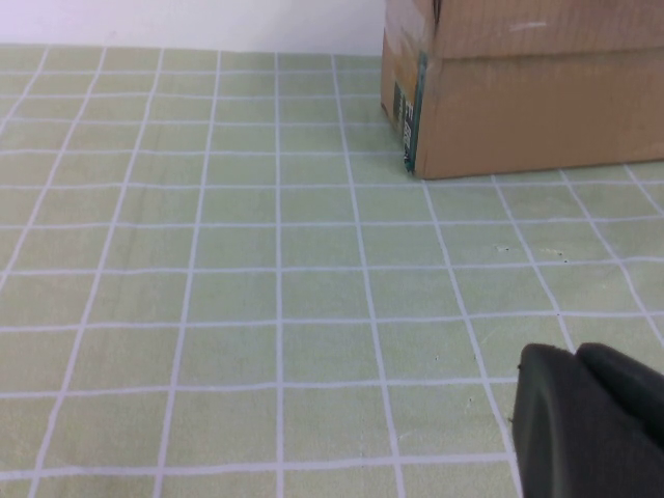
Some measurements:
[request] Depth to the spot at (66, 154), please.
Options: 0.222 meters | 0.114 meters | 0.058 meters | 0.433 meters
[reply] 0.433 meters
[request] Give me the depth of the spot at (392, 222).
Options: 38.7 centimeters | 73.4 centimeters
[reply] 38.7 centimeters
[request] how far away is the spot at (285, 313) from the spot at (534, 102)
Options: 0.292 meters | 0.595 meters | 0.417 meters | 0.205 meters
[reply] 0.205 meters
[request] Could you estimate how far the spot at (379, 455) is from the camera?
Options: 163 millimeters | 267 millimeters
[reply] 267 millimeters
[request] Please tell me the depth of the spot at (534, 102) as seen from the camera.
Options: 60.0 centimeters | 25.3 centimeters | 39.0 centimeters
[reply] 39.0 centimeters
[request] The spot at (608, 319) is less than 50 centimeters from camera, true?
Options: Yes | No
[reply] Yes
